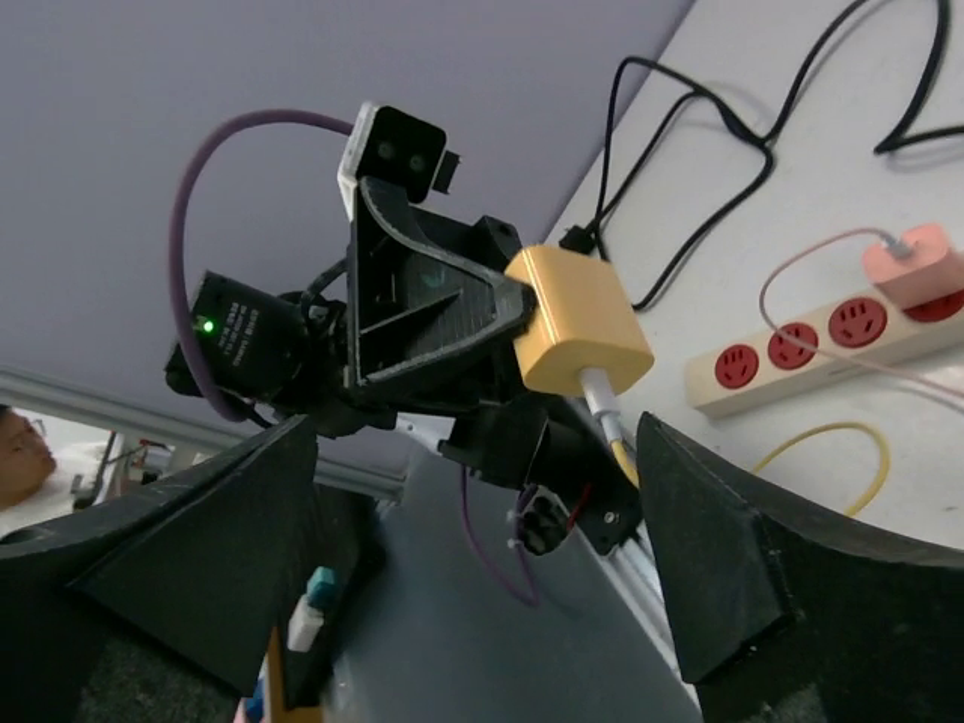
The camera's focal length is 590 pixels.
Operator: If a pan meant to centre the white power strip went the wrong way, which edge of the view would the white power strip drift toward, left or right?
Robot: right
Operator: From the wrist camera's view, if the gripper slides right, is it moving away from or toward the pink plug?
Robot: toward
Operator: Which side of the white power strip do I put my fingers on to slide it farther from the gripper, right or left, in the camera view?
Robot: left
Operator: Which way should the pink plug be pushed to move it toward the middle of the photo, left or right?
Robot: left
